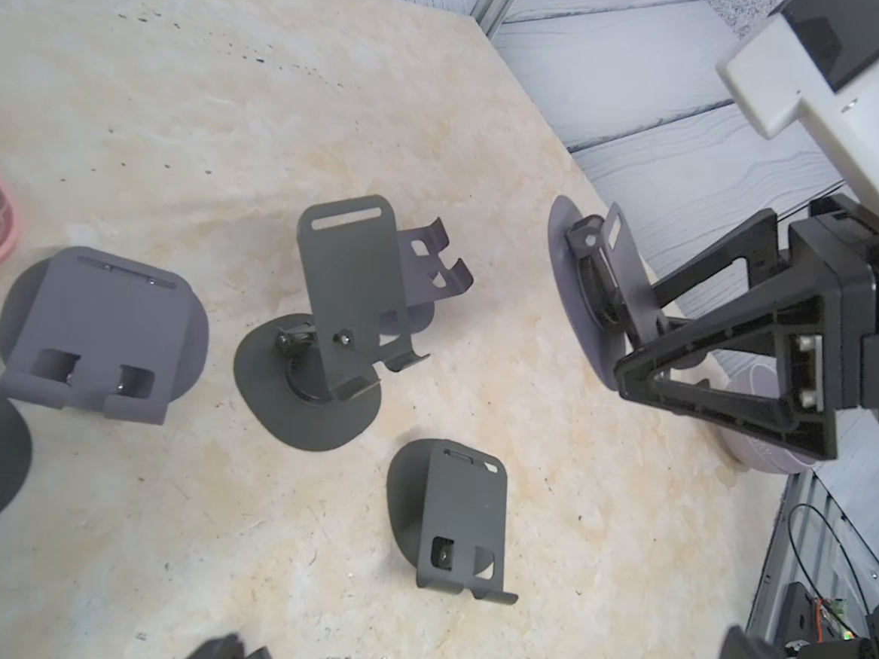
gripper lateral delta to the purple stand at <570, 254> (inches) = 1.7 to the right
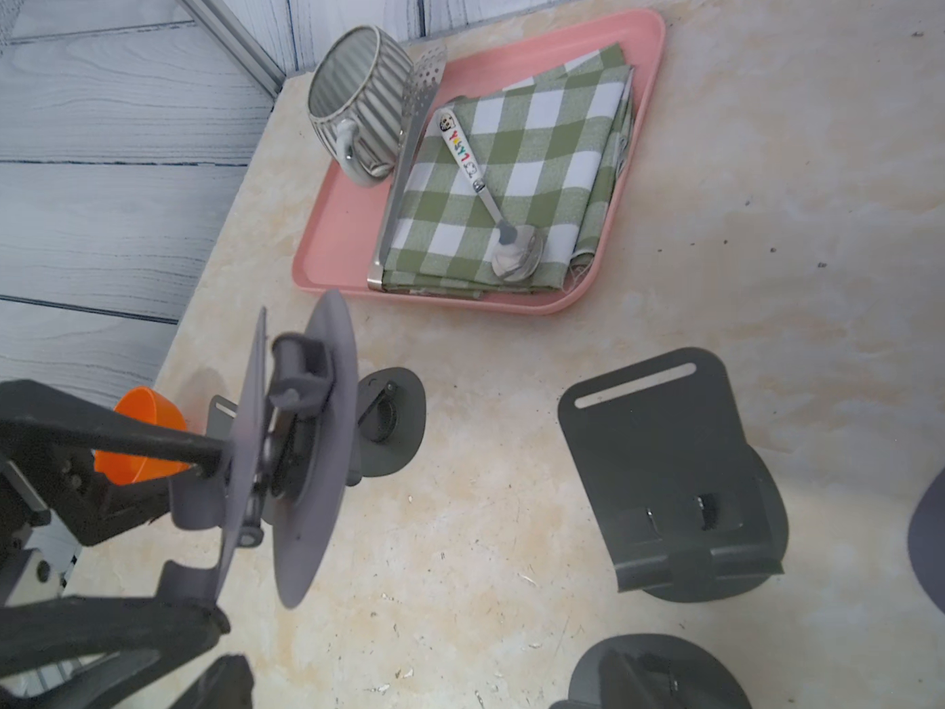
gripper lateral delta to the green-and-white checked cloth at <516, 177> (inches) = 2.5 to the right
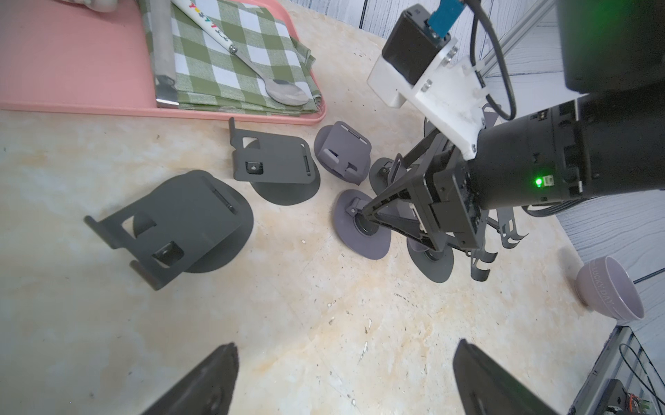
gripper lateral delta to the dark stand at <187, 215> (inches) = 4.7 to the left
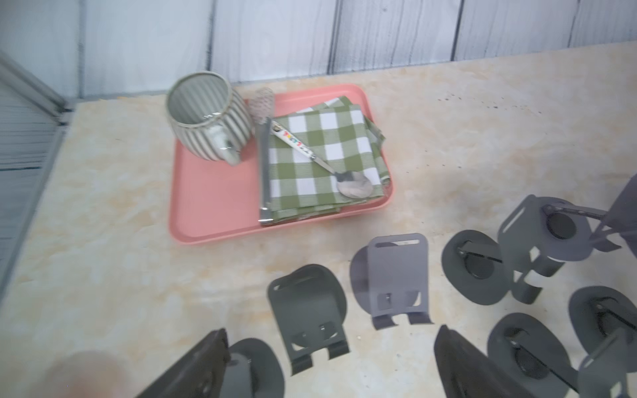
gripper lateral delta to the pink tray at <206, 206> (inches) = 6.4 to the left
